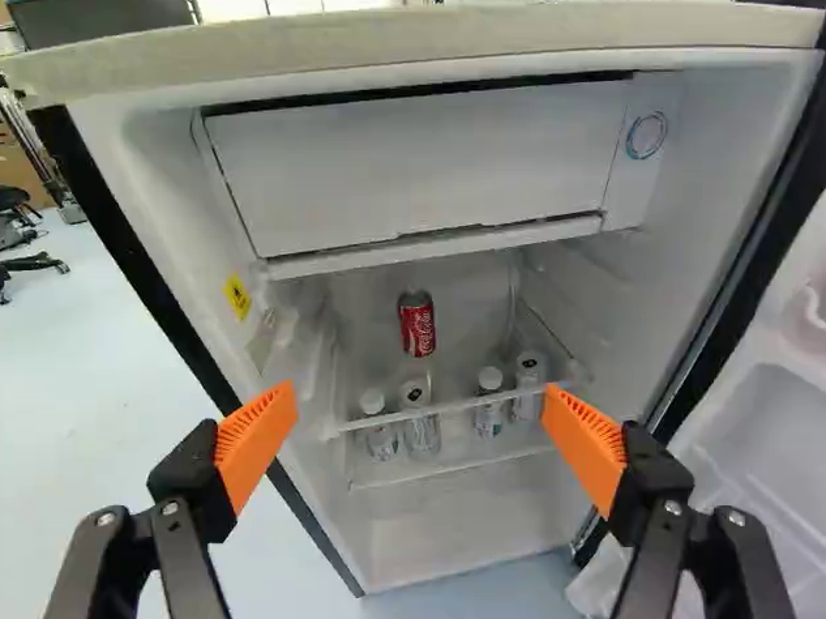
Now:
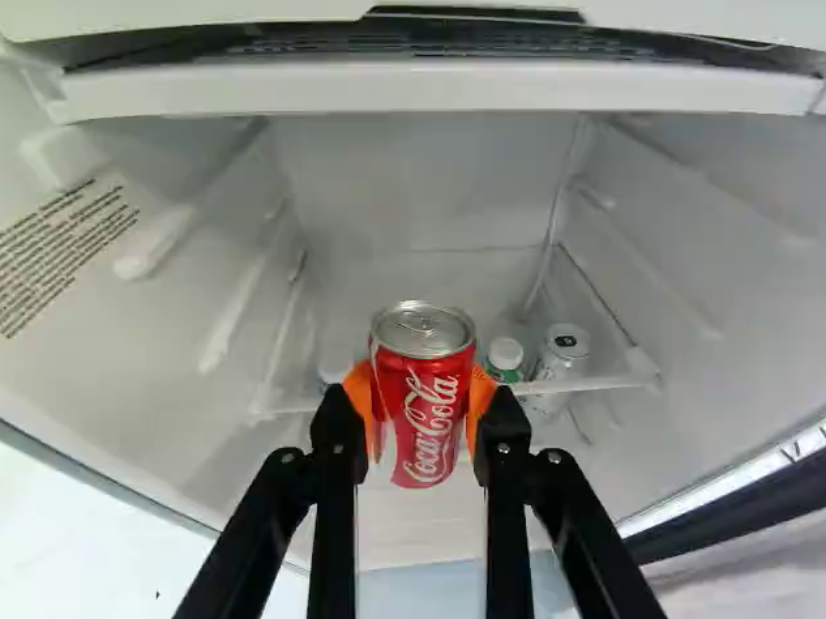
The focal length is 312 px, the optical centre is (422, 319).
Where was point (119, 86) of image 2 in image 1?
[298, 269]
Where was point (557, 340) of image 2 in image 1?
[524, 363]
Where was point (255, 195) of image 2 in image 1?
[314, 293]
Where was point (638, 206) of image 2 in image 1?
[556, 271]
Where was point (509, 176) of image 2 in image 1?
[475, 257]
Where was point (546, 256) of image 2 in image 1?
[512, 307]
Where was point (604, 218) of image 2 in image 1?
[541, 278]
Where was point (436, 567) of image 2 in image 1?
[465, 575]
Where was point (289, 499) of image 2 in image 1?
on the gripper
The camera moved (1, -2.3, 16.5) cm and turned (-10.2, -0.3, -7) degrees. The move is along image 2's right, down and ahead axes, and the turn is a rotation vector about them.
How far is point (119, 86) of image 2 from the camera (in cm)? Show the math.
Same point in image 1: (298, 269)
Lens distortion: too large to triangulate
Depth ≈ 11.3 cm
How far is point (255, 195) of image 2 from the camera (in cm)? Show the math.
Same point in image 1: (314, 293)
Lens distortion: small
With the camera's turn undone = (314, 293) rotated by (10.2, 0.3, 7) degrees = (320, 222)
Disparity in x = 320 − 255 = 65 px
Pixels from centre = 320 − 422 = -102 px
Depth = (focal length × move right − pixels from centre × move ahead) / disparity = (312 × 1 − (-102) × 16.5) / 65 = (312 − (-1683)) / 65 = 1995 / 65 = 30.7 cm
